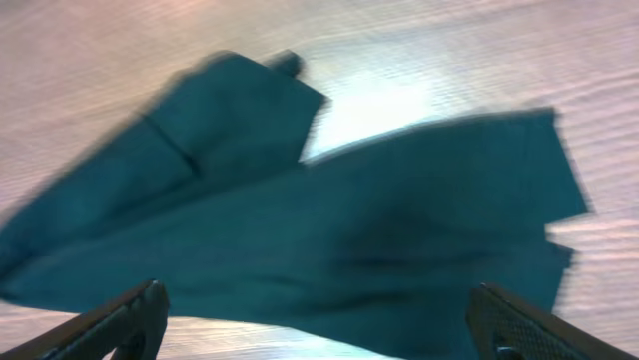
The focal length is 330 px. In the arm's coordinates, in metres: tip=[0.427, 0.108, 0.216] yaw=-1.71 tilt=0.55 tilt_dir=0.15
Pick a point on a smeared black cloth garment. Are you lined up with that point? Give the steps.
Smeared black cloth garment: pixel (340, 248)
Where the gripper would land: (358, 236)
Gap right in the image ≈ -0.018 m
Gap up in the image ≈ -0.012 m
Image right, in the arm's axes = (cos(yaw), sin(yaw)) = (cos(-1.71), sin(-1.71)) = (-0.139, -0.990)
Image up, in the arm's axes = (-sin(yaw), cos(yaw)) = (0.990, -0.139)
Move = gap right × image right + gap up × image up = -0.018 × (-0.139, -0.990) + (-0.012) × (0.990, -0.139) = (-0.009, 0.019) m
New position = tip + move = (0.427, 0.108) + (-0.009, 0.019) = (0.418, 0.127) m
Length of the move = √((-0.009)² + 0.019²) = 0.021 m
Lined up (within 0.02 m)? 0.021 ≥ 0.02, so no
